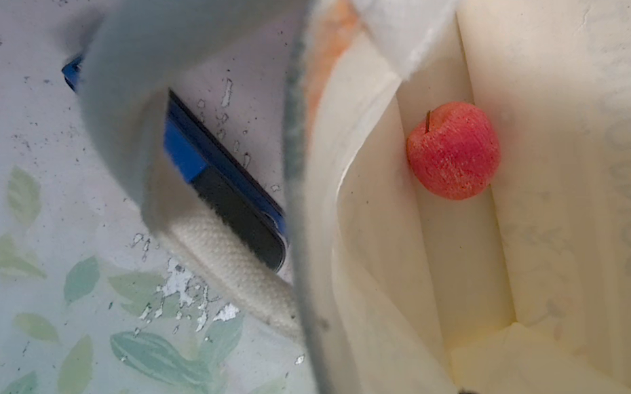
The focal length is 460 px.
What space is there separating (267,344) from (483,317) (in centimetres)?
14.8

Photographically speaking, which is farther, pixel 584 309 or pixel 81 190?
pixel 81 190

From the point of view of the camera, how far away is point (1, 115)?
0.28 m

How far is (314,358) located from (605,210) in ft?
0.79

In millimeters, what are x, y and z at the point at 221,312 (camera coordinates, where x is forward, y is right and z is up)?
(326, -56, -68)

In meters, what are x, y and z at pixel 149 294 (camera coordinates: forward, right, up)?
(0.317, -0.097, -0.053)

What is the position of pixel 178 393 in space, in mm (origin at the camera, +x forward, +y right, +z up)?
(332, -81, -115)

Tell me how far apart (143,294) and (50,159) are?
9.1 cm

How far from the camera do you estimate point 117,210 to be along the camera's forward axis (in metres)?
0.30

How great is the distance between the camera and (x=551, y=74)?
23.9cm

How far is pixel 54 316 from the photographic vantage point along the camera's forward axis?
0.31m

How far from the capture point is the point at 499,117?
10.55 inches

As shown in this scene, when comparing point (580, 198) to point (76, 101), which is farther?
point (76, 101)

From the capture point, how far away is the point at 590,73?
22.5cm

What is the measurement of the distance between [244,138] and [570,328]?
234 millimetres

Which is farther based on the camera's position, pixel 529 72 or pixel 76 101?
pixel 76 101

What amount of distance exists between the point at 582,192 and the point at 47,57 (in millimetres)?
312

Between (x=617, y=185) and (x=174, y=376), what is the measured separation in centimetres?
29.4

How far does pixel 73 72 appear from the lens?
0.847 ft

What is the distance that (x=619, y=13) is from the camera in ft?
0.66

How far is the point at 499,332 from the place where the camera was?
12.18 inches
